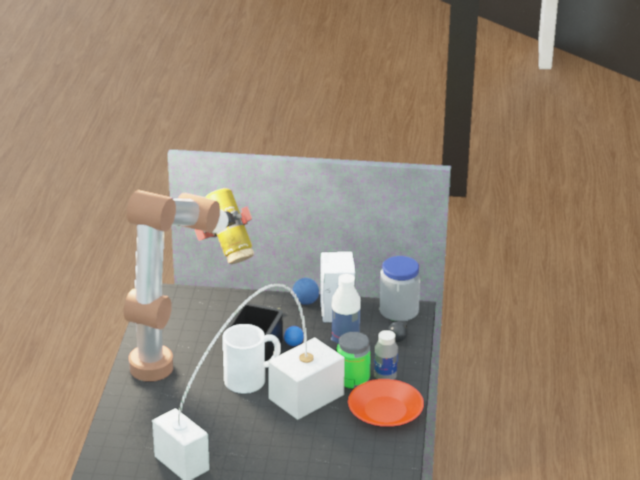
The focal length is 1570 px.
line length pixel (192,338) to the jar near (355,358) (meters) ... 0.38
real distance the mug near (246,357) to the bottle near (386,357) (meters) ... 0.27
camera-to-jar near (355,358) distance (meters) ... 3.01
